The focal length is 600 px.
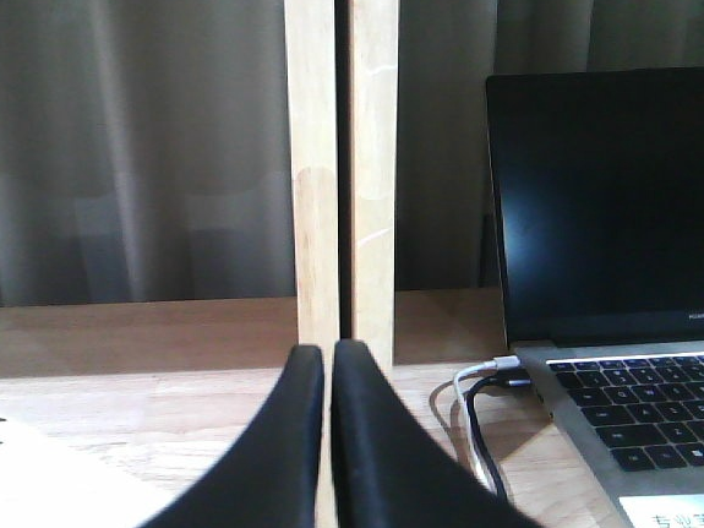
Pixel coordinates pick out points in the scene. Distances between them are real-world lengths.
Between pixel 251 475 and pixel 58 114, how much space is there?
0.595 meters

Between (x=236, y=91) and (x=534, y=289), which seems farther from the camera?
(x=236, y=91)

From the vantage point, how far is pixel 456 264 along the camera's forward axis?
647 mm

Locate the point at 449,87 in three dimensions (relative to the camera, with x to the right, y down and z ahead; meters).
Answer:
(0.096, -0.172, 0.590)

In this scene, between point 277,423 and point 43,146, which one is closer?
point 277,423

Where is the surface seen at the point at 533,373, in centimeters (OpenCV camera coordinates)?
(12.8, 7.7, 44.1)

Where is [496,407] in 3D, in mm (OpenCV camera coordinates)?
(99, 98, 428)

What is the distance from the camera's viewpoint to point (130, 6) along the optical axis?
54.8 cm

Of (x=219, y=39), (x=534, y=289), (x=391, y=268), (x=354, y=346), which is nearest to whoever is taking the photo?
(x=354, y=346)

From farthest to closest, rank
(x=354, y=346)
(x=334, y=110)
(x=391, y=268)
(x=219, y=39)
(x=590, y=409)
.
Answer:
1. (x=219, y=39)
2. (x=590, y=409)
3. (x=391, y=268)
4. (x=334, y=110)
5. (x=354, y=346)

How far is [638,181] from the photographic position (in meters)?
0.494

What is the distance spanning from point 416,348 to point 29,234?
16.15 inches

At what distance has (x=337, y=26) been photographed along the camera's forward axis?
0.739 feet

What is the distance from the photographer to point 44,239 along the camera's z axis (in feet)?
2.021

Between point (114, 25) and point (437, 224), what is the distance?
369 mm

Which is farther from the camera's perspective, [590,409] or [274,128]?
[274,128]

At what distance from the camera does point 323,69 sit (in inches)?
8.69

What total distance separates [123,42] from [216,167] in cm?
14.5

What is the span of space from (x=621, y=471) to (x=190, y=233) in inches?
17.69

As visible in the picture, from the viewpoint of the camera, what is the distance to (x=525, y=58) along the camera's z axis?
592 mm

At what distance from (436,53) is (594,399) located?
344 mm

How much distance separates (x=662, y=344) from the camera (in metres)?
0.475

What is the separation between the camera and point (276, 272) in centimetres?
65.3
